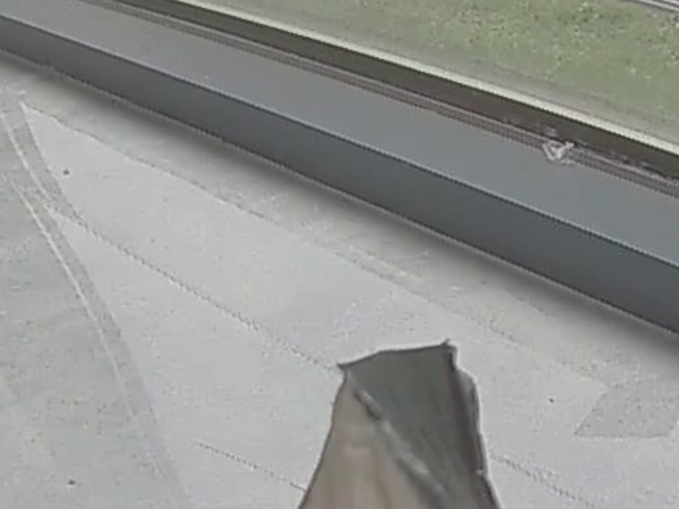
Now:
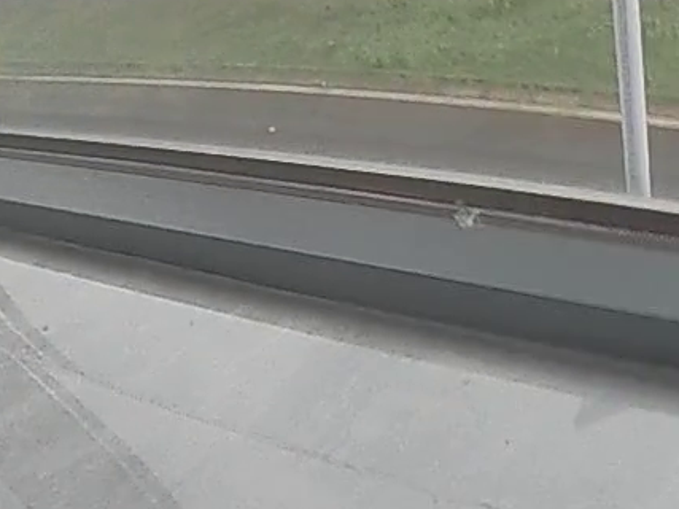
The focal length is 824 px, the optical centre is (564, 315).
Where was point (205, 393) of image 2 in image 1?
[221, 275]
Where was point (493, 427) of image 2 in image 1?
[539, 381]
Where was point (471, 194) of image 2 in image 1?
[566, 129]
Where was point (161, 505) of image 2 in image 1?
[139, 381]
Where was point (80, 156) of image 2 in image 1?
[150, 11]
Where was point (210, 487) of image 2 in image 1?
[200, 375]
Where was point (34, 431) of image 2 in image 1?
[22, 274]
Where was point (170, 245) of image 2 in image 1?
[222, 116]
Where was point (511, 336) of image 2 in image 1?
[577, 290]
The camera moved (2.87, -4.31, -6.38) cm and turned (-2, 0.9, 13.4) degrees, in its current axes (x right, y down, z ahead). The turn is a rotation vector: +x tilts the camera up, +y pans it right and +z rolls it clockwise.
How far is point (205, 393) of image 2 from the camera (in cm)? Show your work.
Same point in image 1: (221, 275)
Lens distortion: too large to triangulate
Estimated depth ≈ 52.5 cm
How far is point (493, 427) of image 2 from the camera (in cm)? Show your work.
Same point in image 1: (539, 381)
Lens distortion: small
With the camera's turn undone = (539, 381) rotated by (2, -0.9, -13.4) degrees = (539, 358)
Disparity in y = 358 - 427 = -69 px
Pixels from centre = 358 - 315 = 43 px
Depth = (focal length · move down - pixels from centre · move ahead) / disparity = (824 · (-4.31) - 43 · (-6.38)) / (-69) = (-3551.44 - (-274.34)) / (-69) = -3277.1 / (-69) = 47.5 cm
